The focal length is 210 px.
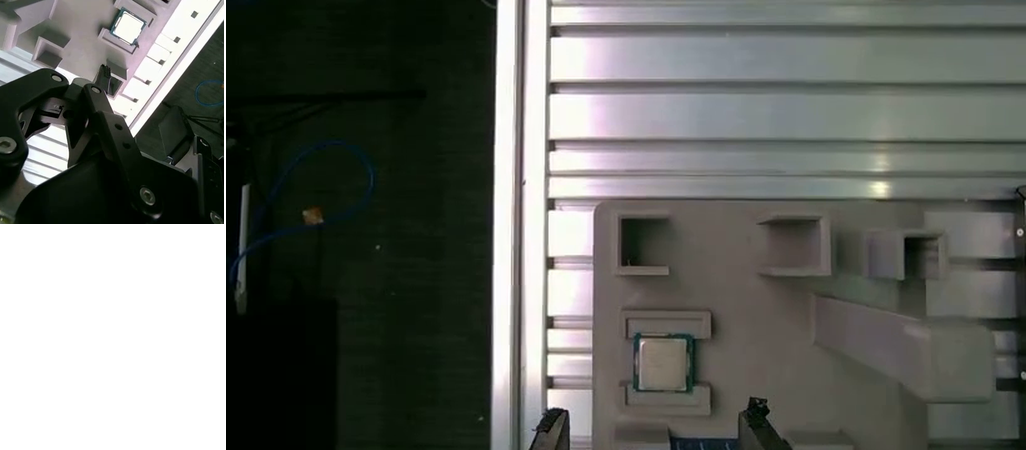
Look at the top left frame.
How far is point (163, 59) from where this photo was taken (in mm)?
316

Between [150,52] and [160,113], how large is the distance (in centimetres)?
113.1

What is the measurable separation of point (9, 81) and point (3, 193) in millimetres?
329

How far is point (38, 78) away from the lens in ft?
0.333

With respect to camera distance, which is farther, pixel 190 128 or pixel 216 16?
pixel 216 16

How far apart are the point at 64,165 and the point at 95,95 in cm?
38.7

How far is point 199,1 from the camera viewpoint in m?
0.267

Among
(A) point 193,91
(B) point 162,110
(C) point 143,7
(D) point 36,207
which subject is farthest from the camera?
(B) point 162,110

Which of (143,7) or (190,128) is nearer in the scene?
(190,128)

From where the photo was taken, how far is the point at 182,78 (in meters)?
1.241

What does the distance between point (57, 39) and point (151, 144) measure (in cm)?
138.5

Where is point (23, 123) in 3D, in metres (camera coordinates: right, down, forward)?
(-0.038, 0.005, 0.089)

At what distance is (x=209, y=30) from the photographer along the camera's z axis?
0.942 ft

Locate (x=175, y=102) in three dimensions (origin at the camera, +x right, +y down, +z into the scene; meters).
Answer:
(0.418, -0.063, 1.341)

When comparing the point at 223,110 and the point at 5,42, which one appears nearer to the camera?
the point at 5,42

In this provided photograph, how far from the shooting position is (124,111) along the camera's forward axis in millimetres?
375

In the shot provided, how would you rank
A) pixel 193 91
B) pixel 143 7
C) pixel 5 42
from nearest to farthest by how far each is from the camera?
pixel 5 42
pixel 143 7
pixel 193 91

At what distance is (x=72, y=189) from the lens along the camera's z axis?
0.065m

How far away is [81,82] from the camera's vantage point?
0.416 ft

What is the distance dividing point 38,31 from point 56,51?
36 mm

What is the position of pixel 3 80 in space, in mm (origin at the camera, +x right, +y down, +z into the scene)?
(-180, -53, 351)

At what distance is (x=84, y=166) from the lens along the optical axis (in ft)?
0.247

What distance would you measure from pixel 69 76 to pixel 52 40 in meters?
0.077
